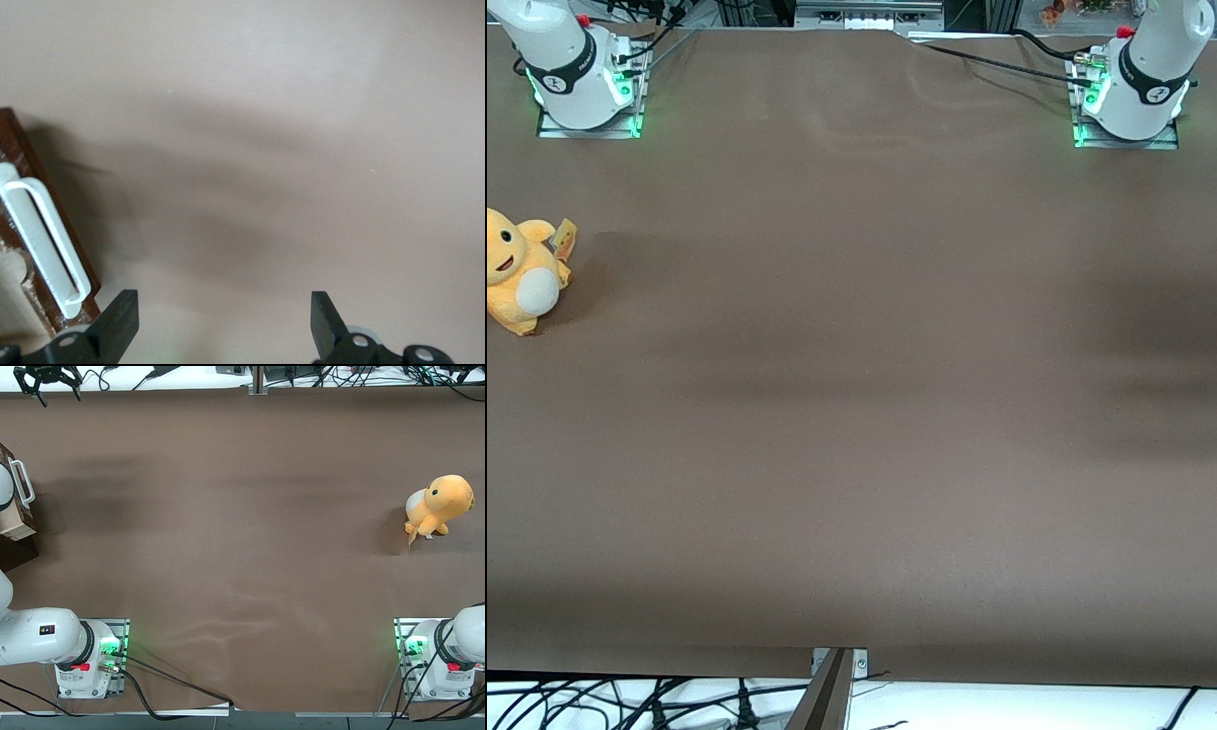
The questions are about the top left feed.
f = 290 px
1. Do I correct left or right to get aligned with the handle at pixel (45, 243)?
left
